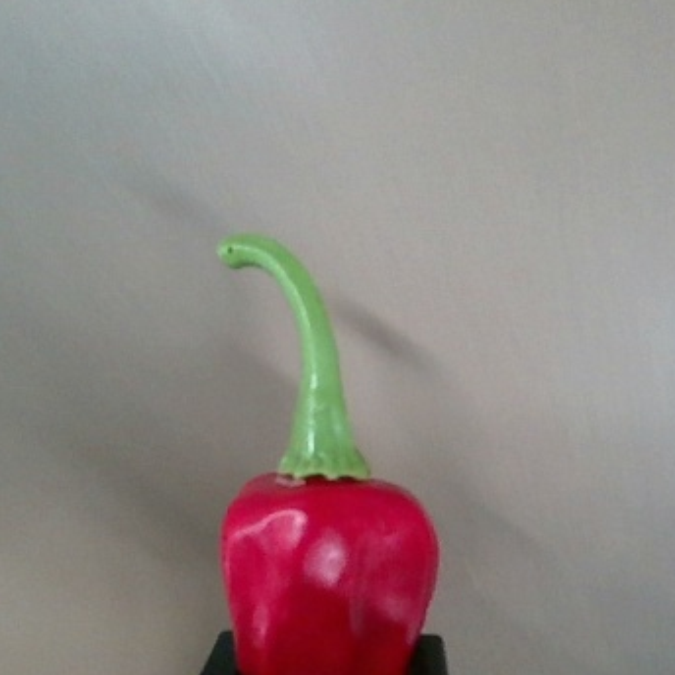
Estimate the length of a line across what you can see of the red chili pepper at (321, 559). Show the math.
Physical size: about 3.7 cm
Endpoints: (222, 559), (436, 561)
Size in the image = sqrt((436 - 222)^2 + (561 - 559)^2) = 214 px
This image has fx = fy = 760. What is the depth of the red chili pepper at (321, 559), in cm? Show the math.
Depth = focal length * physical size / size in the image = 760 * 3.7 / 214 = 13.1 cm
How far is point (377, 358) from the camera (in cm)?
19.7
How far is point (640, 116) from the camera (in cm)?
18.1
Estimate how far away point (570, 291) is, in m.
0.190
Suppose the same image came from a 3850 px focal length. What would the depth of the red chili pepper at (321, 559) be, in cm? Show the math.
Depth = focal length * physical size / size in the image = 3850 * 3.7 / 214 = 66.6 cm
